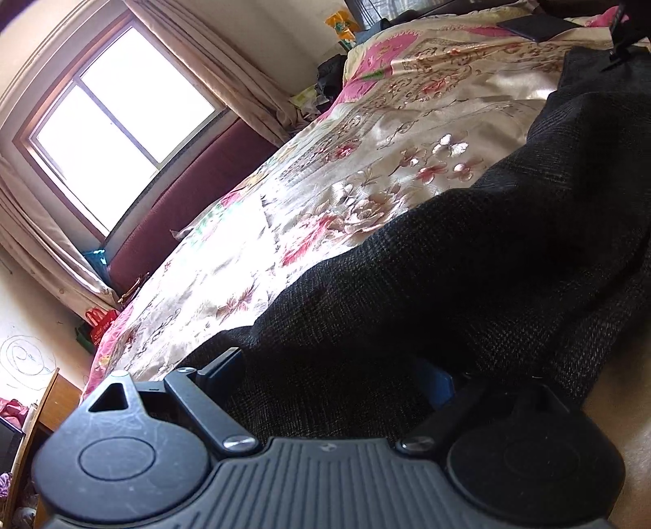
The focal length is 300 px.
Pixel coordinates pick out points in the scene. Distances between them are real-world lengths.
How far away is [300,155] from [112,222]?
205.9 cm

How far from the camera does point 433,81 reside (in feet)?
1.74

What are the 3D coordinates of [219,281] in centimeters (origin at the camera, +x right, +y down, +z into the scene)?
(-18.3, -0.4, 48.8)

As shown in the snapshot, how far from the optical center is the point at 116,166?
1837mm

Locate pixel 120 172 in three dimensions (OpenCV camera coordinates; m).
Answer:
(-1.642, -0.881, 1.865)

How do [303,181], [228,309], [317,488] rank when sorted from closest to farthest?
[317,488] < [228,309] < [303,181]

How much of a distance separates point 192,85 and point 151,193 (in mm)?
908

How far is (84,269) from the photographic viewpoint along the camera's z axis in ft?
5.68

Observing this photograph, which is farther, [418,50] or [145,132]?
[145,132]

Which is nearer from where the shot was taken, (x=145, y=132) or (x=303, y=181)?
(x=303, y=181)

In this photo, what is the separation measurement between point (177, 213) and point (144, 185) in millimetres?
434

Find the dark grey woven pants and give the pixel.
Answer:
[468, 285]

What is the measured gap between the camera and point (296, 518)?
0.04 meters

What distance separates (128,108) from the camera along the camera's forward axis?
67.14 inches

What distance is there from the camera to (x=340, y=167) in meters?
0.53

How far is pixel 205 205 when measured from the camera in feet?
6.40

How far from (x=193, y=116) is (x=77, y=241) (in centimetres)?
137.2

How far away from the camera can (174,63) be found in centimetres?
165.6

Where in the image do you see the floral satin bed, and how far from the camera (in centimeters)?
(326, 194), 43.3 centimeters
